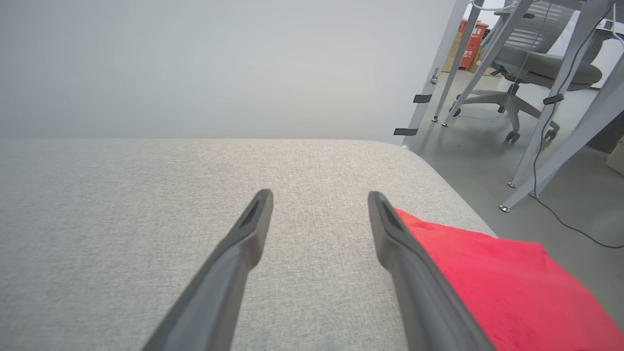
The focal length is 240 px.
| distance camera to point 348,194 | 29 centimetres. |
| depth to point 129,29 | 44 centimetres. |
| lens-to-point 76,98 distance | 50 centimetres. |
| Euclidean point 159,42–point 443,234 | 58 centimetres. |
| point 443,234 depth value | 25 centimetres. |
